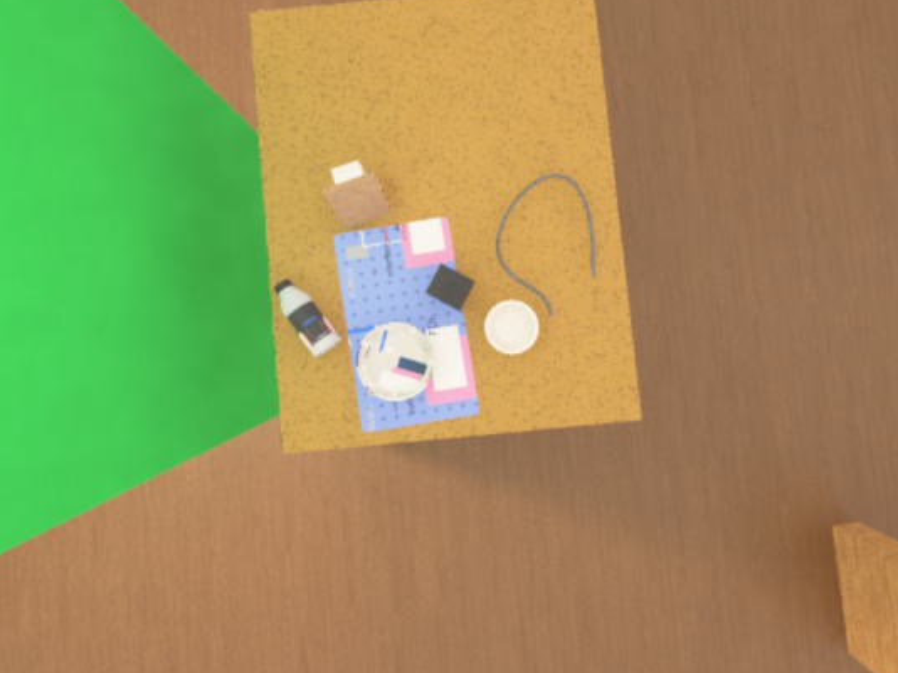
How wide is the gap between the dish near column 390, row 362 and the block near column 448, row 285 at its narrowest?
Roughly 5.9 cm.
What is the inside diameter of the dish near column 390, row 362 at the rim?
Roughly 12.3 cm.
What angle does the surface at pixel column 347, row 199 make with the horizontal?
Roughly 67 deg.
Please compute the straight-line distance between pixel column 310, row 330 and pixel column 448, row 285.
Roughly 23.6 cm.
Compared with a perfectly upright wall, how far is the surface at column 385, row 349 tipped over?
Roughly 89 deg.
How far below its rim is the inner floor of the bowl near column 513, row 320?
Roughly 3.1 cm.
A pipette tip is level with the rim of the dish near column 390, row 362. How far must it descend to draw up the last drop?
Roughly 2.3 cm.
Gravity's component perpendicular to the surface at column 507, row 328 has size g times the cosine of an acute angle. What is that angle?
Roughly 1 deg.
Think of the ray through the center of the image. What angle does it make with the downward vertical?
Roughly 2 deg.
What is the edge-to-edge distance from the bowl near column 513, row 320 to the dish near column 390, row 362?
Roughly 9.3 cm.
